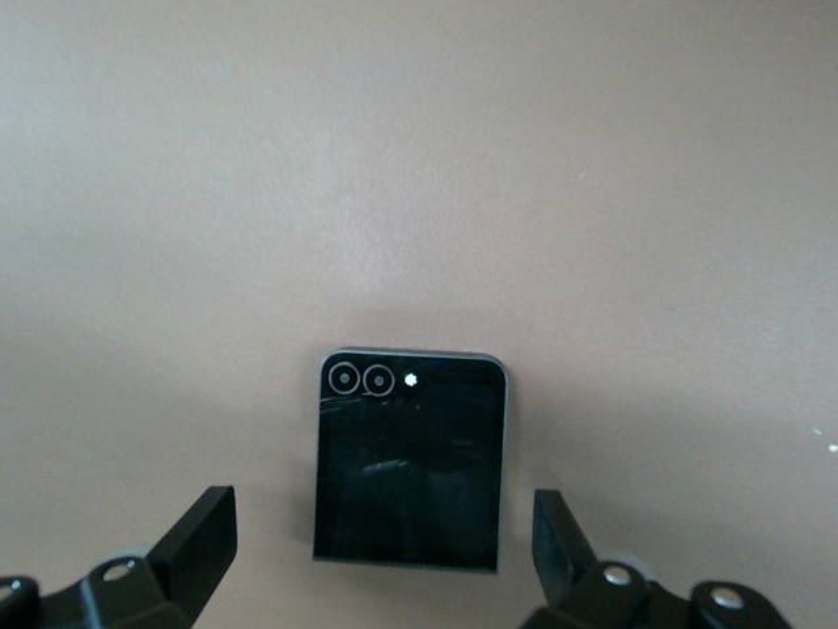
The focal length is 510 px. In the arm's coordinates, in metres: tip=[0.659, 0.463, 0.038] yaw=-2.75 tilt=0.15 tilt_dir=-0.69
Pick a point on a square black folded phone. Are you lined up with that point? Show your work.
Square black folded phone: pixel (409, 459)
Where the gripper would land: (399, 471)
Offset right in the picture ≈ 0.003 m
Offset up in the picture ≈ 0.005 m
Picture right, in the arm's axes = (cos(yaw), sin(yaw)) = (cos(-2.75), sin(-2.75)) = (-0.924, -0.382)
Picture up, in the arm's axes = (-sin(yaw), cos(yaw)) = (0.382, -0.924)
Move = offset right × picture right + offset up × picture up = 0.003 × (-0.924, -0.382) + 0.005 × (0.382, -0.924) = (-0.001, -0.006) m
Goal = tip + move = (0.659, 0.463) + (-0.001, -0.006) = (0.658, 0.457) m
Length of the move = √((-0.001)² + (-0.006)²) = 0.006 m
Lined up (within 0.02 m)? 0.006 < 0.02, so yes
